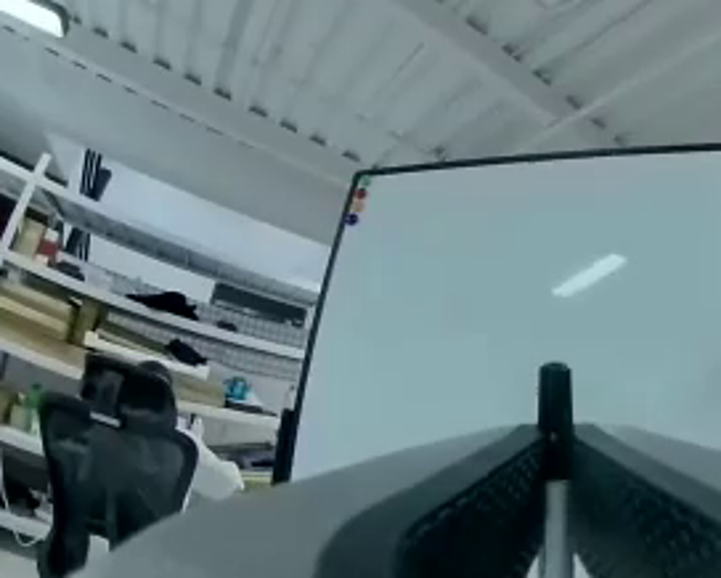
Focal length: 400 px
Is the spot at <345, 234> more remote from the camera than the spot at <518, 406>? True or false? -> True
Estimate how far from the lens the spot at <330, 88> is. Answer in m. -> 2.36 metres
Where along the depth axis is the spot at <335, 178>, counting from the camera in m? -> 3.04 metres
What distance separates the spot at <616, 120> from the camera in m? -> 1.83 metres
